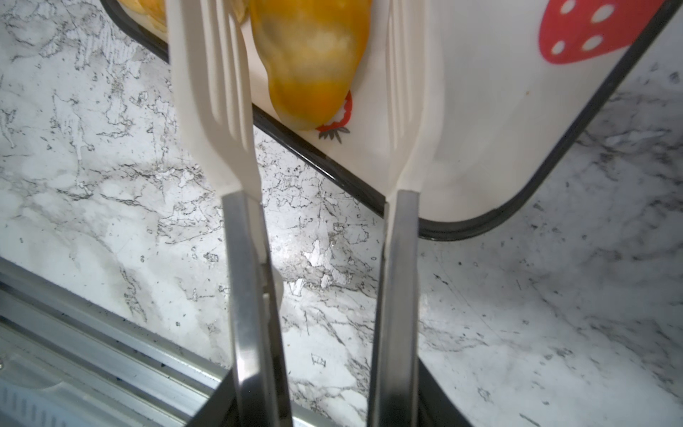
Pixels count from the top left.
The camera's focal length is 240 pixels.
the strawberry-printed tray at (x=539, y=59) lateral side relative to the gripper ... Right.
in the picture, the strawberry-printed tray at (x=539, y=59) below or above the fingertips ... Above.
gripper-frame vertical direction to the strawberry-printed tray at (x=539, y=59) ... Up.
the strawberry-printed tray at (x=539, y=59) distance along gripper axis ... 6.7 cm.
